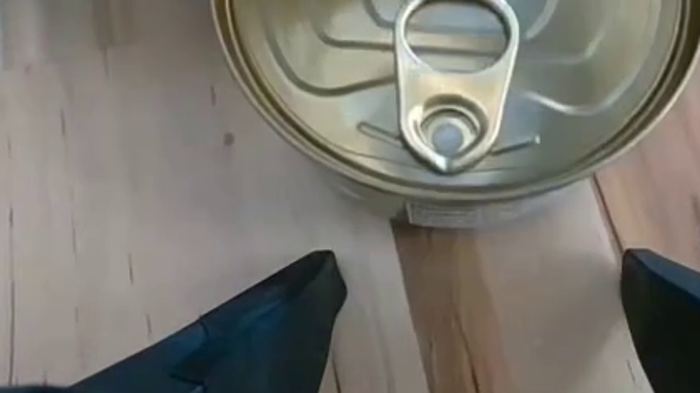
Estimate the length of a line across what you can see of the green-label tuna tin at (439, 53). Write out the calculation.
Physical span ≈ 7.1 cm
Endpoints: (226, 53), (695, 53)
Apparent span = 695 - 226 = 469 px
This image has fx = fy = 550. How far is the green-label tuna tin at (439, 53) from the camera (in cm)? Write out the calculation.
Depth = focal length · physical span / apparent span = 550 · 7.1 / 469 = 8.3 cm
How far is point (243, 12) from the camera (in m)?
0.08
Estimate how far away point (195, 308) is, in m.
0.10
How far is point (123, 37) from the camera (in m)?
0.12
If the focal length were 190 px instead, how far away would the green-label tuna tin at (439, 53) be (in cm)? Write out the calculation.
Depth = focal length · physical span / apparent span = 190 · 7.1 / 469 = 2.9 cm
